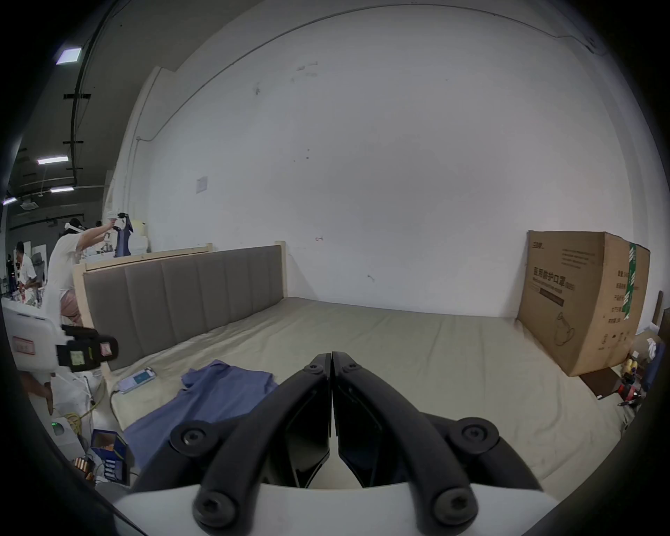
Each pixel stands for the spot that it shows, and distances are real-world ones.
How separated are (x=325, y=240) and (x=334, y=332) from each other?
0.60 m

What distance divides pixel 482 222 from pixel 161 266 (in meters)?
1.49

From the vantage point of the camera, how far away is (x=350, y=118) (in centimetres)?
102.2

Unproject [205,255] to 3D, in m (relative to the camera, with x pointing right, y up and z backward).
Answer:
(-0.572, 0.056, -0.755)

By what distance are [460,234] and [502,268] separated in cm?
32.1

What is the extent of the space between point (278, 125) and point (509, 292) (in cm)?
190.7

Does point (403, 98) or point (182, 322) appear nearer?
point (182, 322)

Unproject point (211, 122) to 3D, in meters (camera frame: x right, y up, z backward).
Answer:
(-1.340, 1.588, -1.493)

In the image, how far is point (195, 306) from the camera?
70.7 centimetres

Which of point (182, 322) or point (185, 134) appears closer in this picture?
point (182, 322)

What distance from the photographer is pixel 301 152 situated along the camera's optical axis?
3.885 ft

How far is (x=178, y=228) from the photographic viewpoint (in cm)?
188.1

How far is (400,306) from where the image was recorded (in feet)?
3.60

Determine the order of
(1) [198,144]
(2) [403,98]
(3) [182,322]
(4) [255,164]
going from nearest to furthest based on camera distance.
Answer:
(3) [182,322]
(2) [403,98]
(4) [255,164]
(1) [198,144]

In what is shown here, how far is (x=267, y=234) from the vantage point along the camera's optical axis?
54.17 inches

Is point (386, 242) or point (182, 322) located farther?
point (386, 242)

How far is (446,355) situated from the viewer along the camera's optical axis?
605 mm

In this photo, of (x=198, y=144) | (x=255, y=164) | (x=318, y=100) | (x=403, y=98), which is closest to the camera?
(x=403, y=98)

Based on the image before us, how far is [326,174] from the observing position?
1.14 m

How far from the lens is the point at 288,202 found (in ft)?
4.18

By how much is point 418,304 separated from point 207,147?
239.7cm

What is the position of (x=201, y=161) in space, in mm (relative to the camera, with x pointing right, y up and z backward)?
(-1422, 1138, -1599)

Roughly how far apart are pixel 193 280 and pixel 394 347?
86.2cm
